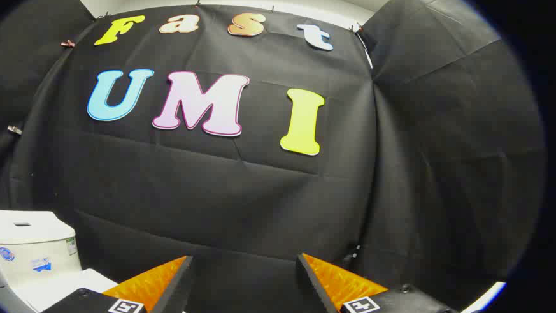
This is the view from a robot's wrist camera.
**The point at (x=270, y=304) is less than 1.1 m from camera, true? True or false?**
True

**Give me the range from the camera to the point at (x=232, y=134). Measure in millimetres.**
793 mm

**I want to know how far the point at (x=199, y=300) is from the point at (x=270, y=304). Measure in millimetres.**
280 mm

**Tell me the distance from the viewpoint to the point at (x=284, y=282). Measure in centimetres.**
67.0 cm

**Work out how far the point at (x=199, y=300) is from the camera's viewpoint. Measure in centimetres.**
57.0 cm

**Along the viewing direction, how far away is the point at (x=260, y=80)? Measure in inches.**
35.7 in

